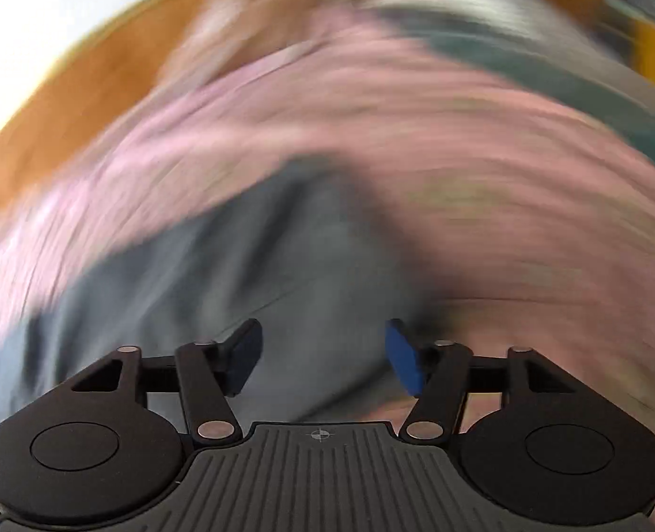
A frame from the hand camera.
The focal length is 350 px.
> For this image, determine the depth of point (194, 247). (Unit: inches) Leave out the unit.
10.5
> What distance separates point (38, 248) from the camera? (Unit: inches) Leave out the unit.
16.9
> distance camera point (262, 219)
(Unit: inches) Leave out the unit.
10.1
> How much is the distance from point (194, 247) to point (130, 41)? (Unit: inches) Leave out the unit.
15.5
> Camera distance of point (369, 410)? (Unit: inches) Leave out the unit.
6.1
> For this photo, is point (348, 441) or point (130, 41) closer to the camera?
point (348, 441)
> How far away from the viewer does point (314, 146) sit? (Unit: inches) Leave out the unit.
11.5
